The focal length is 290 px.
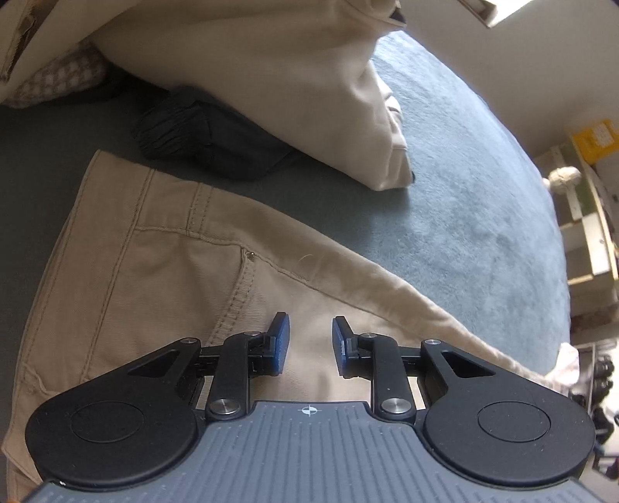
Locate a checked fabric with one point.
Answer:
(57,77)

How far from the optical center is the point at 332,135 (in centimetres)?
18.7

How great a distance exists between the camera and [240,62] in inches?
5.48

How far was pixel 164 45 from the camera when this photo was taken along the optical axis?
12.4 centimetres

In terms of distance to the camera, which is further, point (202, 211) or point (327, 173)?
point (327, 173)

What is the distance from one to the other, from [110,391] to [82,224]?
12.6 centimetres

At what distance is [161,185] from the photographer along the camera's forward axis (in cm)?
15.9

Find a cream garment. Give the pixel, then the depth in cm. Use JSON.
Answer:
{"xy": [278, 77], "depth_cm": 15.3}

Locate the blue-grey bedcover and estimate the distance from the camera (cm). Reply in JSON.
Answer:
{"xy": [476, 217], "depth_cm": 34.8}

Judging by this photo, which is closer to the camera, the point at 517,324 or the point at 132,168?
the point at 132,168

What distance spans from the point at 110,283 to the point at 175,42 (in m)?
0.14

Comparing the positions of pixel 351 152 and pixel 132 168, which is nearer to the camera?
pixel 132 168

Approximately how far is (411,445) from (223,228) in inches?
5.80

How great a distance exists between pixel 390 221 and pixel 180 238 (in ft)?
0.60

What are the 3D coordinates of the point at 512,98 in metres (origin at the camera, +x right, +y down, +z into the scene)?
(0.895, -0.723, 0.926)

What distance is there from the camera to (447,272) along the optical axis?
11.34 inches

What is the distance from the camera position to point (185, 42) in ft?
0.41

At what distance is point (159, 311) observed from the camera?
0.475 feet

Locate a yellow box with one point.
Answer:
(595,139)

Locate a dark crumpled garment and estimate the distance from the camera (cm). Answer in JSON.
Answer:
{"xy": [208, 136], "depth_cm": 15.8}

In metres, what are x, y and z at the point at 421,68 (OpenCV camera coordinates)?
(0.198, -0.345, 0.418)

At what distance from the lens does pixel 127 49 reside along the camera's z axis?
0.399 feet
